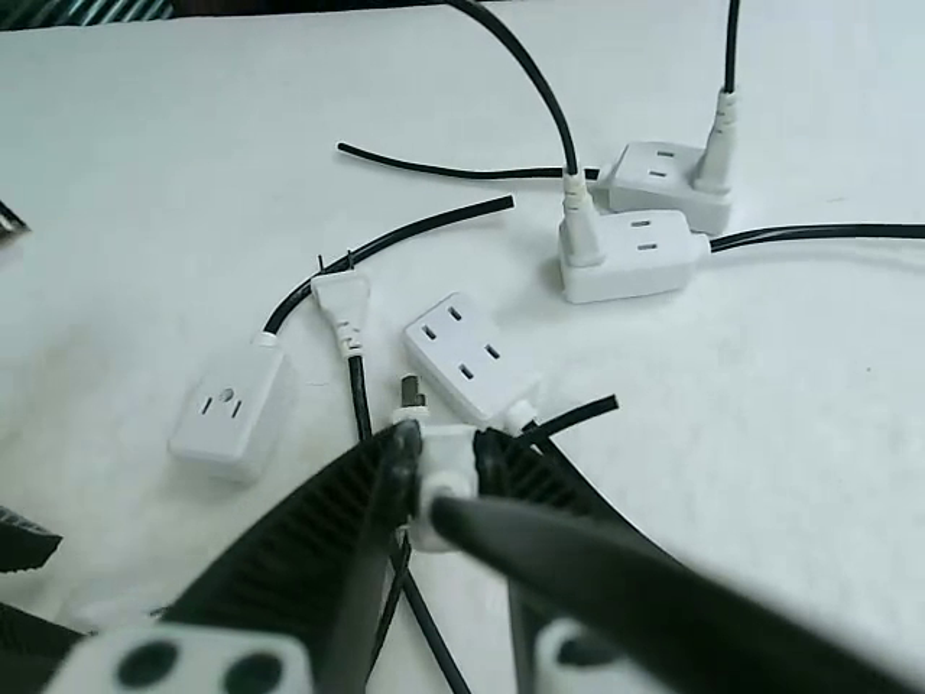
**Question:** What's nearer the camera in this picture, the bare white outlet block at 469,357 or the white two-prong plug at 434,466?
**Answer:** white two-prong plug

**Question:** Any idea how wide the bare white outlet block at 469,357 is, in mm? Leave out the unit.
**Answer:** 30

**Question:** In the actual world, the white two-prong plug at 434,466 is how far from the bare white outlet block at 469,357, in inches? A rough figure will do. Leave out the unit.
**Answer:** 4

